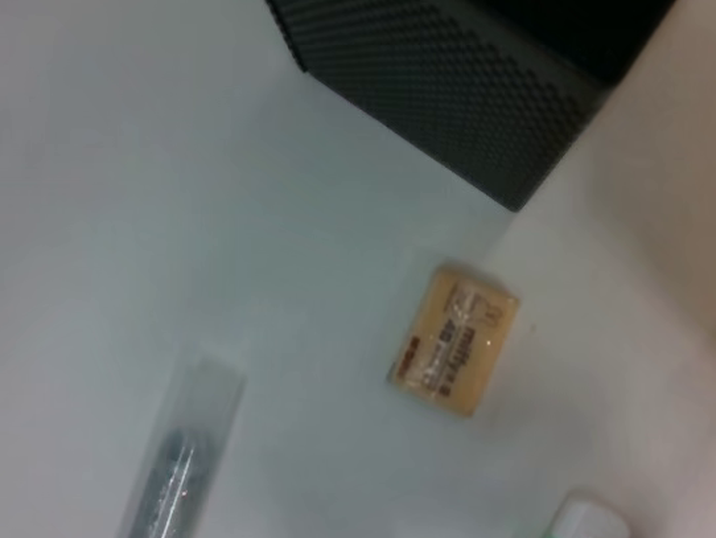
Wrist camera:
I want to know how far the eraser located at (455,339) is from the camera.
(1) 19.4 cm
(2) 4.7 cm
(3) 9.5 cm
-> (1)
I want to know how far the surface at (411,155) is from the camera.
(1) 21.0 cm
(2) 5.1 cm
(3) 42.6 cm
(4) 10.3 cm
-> (1)
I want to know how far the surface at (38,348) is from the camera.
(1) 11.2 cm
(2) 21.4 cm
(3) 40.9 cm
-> (2)
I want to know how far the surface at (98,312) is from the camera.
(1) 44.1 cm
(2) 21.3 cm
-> (2)
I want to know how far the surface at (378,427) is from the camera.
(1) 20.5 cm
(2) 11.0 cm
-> (1)
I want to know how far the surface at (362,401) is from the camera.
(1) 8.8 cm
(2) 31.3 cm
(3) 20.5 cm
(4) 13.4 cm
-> (3)
